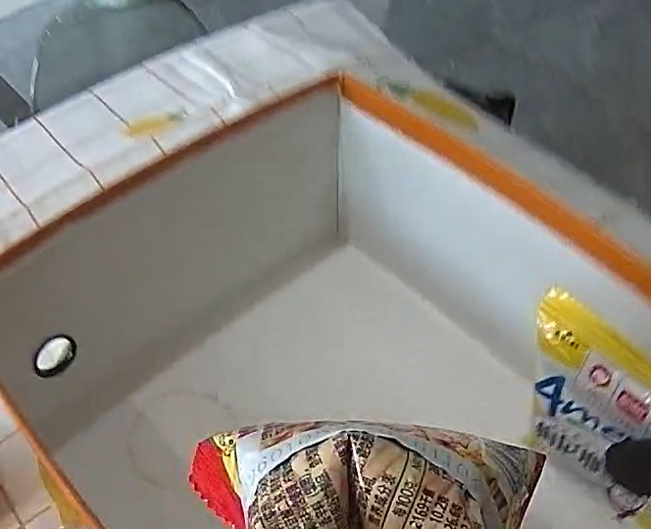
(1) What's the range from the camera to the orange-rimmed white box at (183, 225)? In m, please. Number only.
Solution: 0.340
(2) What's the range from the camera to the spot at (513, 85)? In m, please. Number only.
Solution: 1.319
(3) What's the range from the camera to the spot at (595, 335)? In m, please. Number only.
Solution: 0.198
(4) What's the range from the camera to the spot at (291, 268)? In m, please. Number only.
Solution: 0.419
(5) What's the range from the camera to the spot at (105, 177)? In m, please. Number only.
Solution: 0.482
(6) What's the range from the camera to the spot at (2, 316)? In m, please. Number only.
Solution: 0.288
